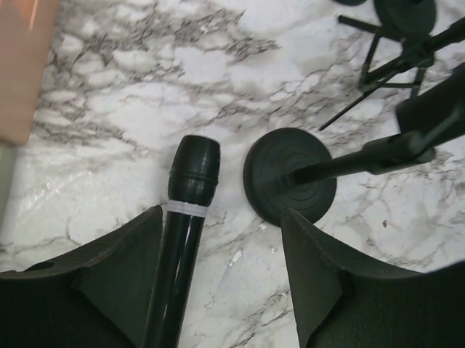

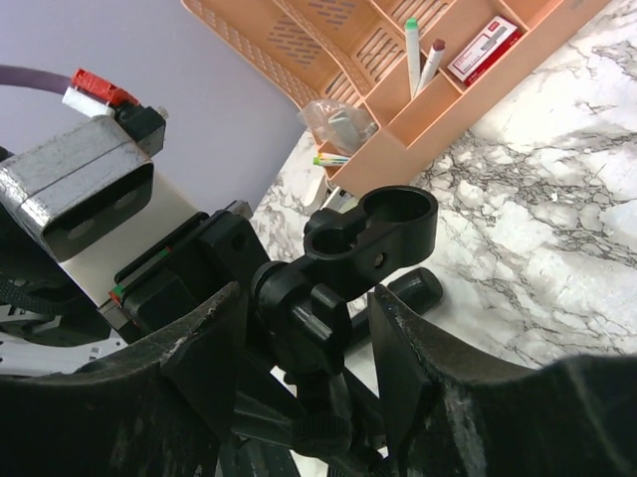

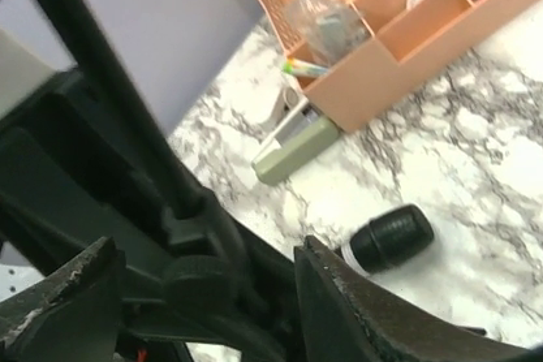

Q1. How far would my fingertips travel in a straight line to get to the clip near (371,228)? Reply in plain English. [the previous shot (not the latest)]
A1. Estimated at 3.6 centimeters.

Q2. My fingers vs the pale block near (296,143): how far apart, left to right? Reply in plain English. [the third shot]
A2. About 8.1 centimeters to the right.

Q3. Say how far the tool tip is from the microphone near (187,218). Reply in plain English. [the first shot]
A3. The microphone near (187,218) is 10.3 centimeters away.

